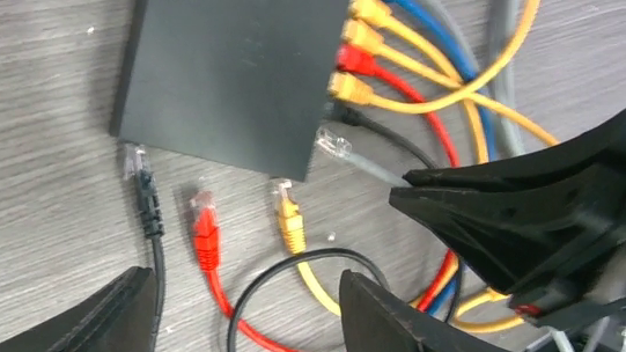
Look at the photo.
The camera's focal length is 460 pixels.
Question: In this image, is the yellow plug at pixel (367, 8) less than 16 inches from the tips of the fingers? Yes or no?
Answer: yes

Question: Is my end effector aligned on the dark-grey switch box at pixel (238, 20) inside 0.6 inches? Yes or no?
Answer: no

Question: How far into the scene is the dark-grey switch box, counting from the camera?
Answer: around 8.0 inches

